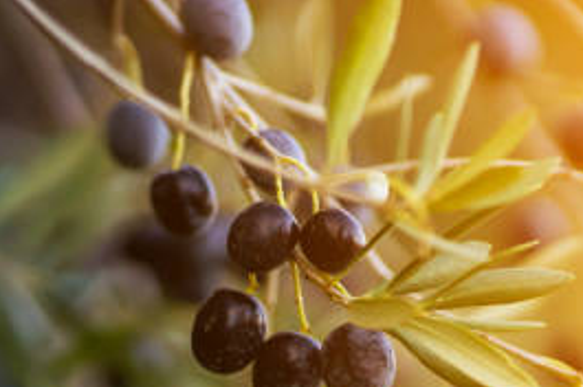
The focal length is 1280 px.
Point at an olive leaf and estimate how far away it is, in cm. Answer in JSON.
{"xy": [445, 122], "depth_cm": 21.5}
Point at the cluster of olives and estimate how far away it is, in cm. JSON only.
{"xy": [287, 379], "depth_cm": 22.4}
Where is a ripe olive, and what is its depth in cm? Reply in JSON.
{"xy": [289, 372], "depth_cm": 22.4}
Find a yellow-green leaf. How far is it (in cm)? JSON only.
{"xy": [465, 357], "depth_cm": 22.0}
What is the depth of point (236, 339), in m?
0.230
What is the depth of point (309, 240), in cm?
21.7
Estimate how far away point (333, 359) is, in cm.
23.0
